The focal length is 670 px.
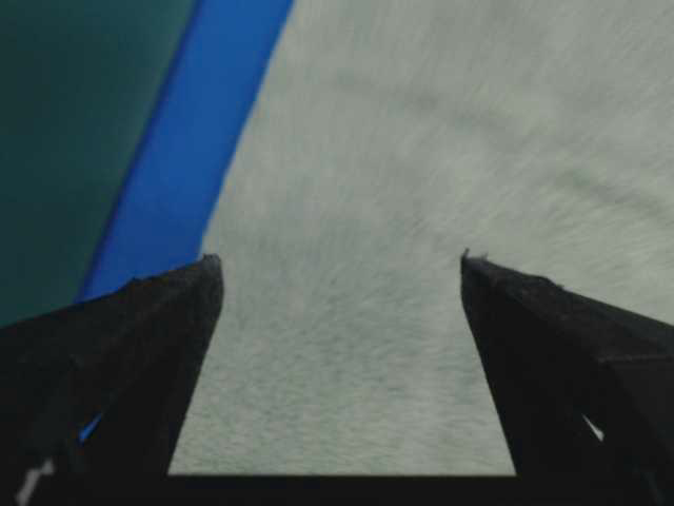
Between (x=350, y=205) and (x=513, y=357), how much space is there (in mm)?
112

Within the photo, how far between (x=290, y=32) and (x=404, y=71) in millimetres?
50

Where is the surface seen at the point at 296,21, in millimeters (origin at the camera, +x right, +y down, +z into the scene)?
(-11, -88, 260)

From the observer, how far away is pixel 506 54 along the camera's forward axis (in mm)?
232

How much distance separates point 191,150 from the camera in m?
0.261

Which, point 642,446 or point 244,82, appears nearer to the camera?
point 642,446

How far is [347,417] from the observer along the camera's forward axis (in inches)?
8.65

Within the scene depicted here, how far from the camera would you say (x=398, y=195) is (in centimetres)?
23.2

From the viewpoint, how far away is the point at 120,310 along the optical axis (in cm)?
12.0

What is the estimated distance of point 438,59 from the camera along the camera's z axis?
23.9 cm

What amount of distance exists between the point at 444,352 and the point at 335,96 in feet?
0.333

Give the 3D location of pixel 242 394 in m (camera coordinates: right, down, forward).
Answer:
(-0.028, 0.051, 0.232)

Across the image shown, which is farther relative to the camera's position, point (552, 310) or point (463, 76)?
point (463, 76)

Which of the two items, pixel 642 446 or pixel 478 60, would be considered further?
pixel 478 60

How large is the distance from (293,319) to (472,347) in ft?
0.202

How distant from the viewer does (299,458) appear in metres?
0.221

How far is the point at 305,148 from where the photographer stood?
0.809ft

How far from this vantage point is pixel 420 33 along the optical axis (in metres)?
0.243

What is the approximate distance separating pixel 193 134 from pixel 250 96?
0.088ft

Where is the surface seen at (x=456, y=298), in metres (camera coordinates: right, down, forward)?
(0.043, 0.016, 0.218)
